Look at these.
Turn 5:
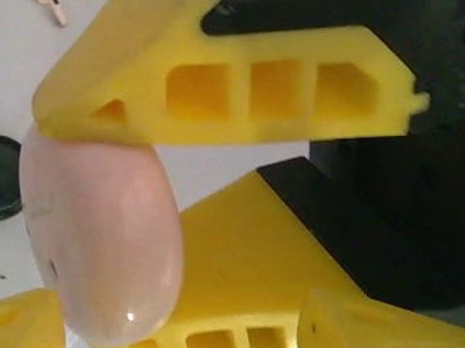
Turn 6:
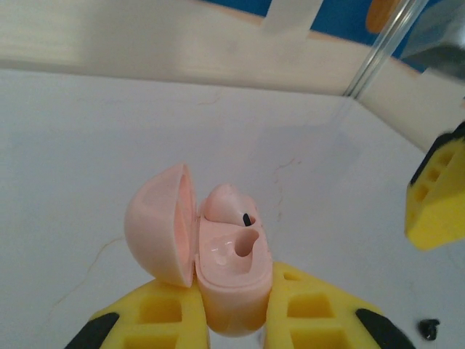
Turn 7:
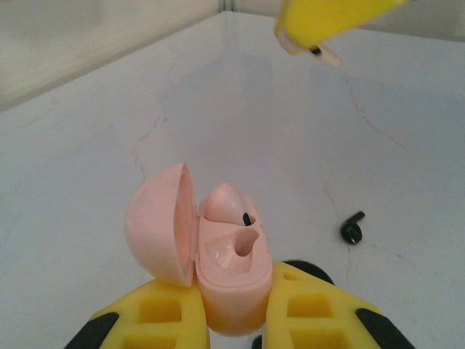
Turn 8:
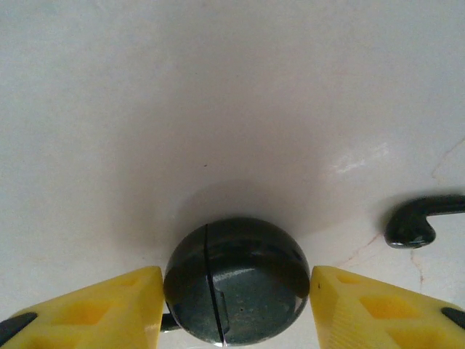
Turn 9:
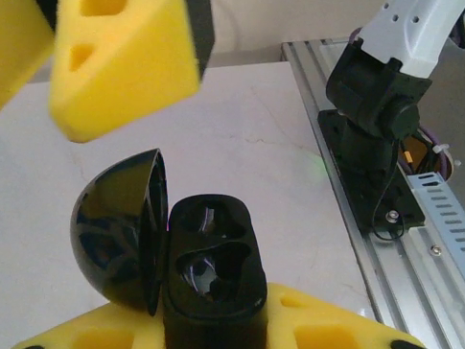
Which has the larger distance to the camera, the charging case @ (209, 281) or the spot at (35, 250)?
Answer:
spot at (35, 250)
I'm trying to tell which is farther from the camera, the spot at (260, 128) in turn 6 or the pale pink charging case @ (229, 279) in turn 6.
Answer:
spot at (260, 128) in turn 6
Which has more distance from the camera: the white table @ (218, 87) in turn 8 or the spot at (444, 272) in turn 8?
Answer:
spot at (444, 272) in turn 8
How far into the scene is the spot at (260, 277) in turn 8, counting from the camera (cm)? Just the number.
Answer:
8.1
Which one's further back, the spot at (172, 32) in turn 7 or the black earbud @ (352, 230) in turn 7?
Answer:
spot at (172, 32) in turn 7
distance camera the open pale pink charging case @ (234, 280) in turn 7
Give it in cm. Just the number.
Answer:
6.8
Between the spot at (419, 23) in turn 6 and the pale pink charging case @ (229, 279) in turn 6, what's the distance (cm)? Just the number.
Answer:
14.8
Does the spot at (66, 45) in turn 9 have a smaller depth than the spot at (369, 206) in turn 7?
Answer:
yes
